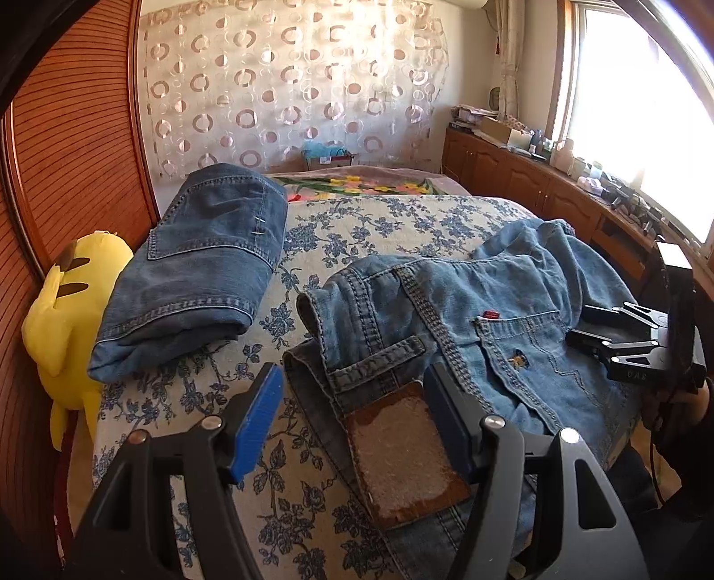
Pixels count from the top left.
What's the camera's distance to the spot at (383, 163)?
around 200.3 cm

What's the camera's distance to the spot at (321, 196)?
around 110.2 cm

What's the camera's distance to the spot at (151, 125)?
around 126.5 cm

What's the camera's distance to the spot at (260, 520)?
around 11.5 cm

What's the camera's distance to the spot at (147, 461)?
around 4.9 cm

